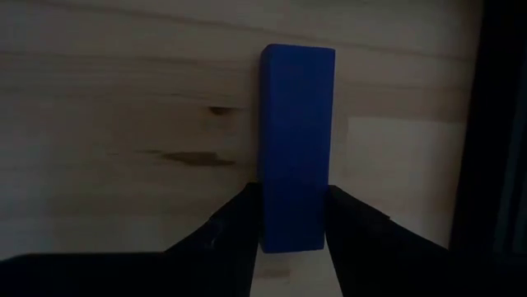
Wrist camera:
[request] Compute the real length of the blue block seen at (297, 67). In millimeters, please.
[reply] 72
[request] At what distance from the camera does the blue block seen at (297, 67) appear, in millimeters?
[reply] 92
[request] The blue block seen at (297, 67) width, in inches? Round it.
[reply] 1
